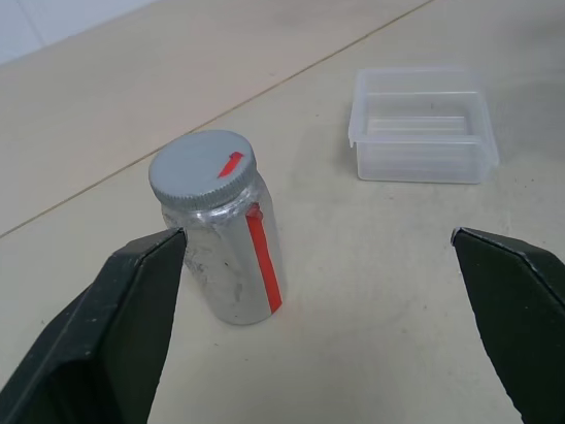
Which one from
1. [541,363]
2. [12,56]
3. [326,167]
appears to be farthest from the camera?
[12,56]

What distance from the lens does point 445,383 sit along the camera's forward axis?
0.19m

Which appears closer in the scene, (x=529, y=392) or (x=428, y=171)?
(x=529, y=392)

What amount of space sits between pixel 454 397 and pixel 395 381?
1.08 inches

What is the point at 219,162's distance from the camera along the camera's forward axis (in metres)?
0.18

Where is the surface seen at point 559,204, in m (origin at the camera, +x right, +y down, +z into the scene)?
(0.181, -0.005, 0.261)

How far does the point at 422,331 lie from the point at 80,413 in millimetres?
189

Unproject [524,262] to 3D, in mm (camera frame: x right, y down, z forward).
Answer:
(46, 10, 75)

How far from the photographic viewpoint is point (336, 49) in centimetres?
45.6

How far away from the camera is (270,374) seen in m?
0.21

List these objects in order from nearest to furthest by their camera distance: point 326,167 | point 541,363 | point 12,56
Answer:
point 541,363 → point 326,167 → point 12,56

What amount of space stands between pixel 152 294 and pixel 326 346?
0.16 m

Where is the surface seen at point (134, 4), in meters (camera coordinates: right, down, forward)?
(-0.246, -0.345, 0.670)

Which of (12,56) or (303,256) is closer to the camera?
(303,256)

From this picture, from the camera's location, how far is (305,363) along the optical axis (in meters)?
0.21

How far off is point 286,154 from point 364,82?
0.09 metres

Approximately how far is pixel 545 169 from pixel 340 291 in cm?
17.7

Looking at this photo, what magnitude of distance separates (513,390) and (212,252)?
13.9 cm

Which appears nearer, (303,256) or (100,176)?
(303,256)

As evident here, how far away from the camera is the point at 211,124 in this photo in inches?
15.09

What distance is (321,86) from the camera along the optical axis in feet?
1.33

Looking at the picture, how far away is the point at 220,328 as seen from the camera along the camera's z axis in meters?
0.23

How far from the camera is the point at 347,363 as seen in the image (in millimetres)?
207
